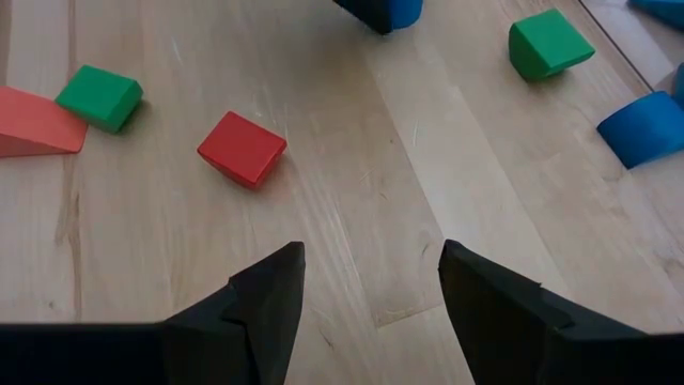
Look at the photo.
the red cube at pixel (241, 149) left/right of gripper	Left.
TCP approach offset of the blue block at pixel (642, 129)	8.4 cm.
the red cube at pixel (241, 149) vertical displacement from fingertip boresight, wrist camera	1.4 cm up.
required lateral move for the blue block at pixel (642, 129)	Right.
